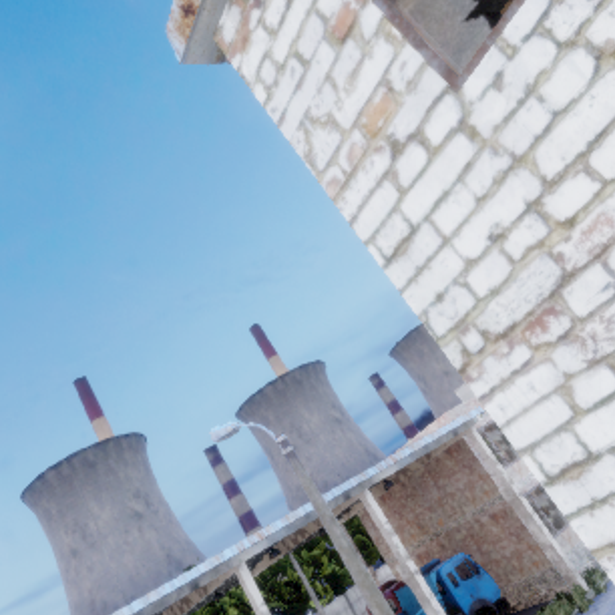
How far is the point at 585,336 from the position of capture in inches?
165

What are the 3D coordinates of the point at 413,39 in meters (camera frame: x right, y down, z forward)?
(0.76, -1.97, 4.61)

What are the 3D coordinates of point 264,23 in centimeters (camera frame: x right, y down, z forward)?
(-40, -261, 570)

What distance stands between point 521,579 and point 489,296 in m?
30.2

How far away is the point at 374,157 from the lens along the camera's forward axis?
202 inches

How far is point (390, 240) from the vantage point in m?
5.22

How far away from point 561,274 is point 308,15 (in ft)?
9.73

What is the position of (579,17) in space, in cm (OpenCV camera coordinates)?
(157, -170, 372)

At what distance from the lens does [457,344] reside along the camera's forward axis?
4.98 meters

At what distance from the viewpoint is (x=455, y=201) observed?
4.67 metres

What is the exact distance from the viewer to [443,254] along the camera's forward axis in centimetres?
487

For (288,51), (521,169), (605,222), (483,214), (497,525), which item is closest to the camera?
(605,222)

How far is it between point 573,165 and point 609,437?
1.74m

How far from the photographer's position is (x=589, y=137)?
3856 mm

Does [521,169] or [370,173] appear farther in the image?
[370,173]

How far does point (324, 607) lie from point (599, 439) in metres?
50.3

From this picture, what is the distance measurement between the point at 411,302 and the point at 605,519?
2001mm

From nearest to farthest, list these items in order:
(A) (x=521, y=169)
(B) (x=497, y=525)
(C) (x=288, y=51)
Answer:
(A) (x=521, y=169), (C) (x=288, y=51), (B) (x=497, y=525)

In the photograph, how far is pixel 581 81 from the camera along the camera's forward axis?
3804 mm

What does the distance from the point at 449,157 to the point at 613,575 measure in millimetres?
3039

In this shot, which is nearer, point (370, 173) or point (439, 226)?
point (439, 226)

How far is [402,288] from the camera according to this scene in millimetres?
5250
